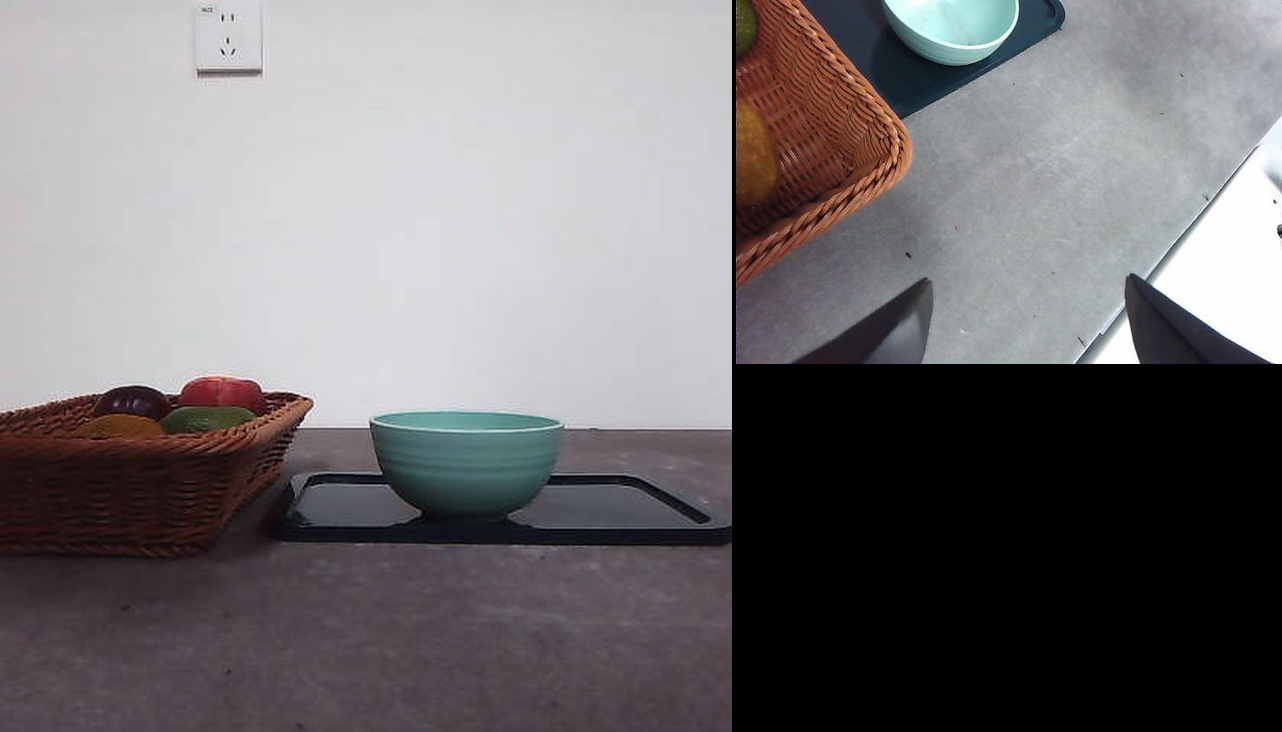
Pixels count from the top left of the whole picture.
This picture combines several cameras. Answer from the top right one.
The gap from the gripper tips to the yellow-brown fruit located at <744, 23> is around 294 millimeters.
